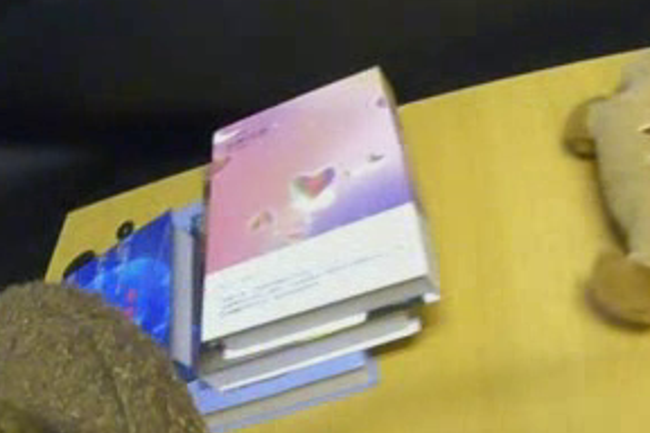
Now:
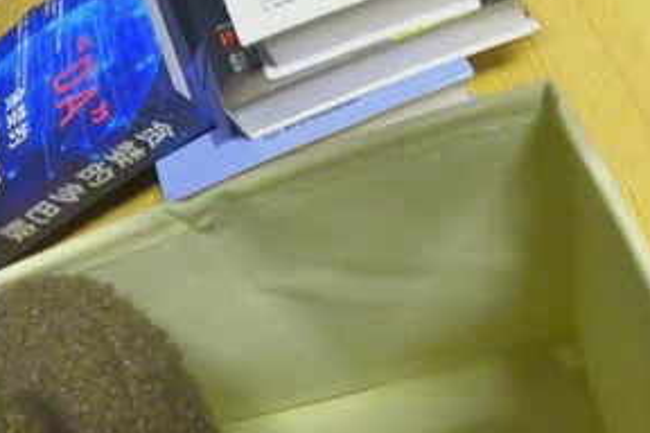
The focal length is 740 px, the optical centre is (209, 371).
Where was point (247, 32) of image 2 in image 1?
[208, 331]
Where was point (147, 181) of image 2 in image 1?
hidden
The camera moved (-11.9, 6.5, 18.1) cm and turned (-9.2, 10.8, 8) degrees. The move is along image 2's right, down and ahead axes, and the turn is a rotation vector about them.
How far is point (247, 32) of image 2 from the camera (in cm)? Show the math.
In image 1: (208, 331)
Lens distortion: too large to triangulate
Depth by eye ≈ 29.0 cm
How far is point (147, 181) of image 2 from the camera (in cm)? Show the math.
In image 1: hidden, so can't triangulate
Depth by eye ≈ 38.7 cm
